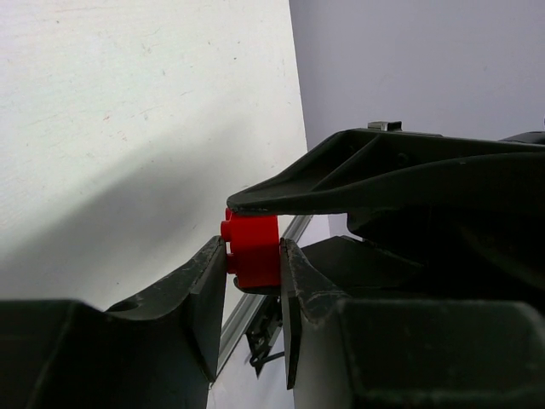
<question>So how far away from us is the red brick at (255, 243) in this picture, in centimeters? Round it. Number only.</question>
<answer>14</answer>
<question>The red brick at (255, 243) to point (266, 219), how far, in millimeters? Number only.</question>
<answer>11</answer>
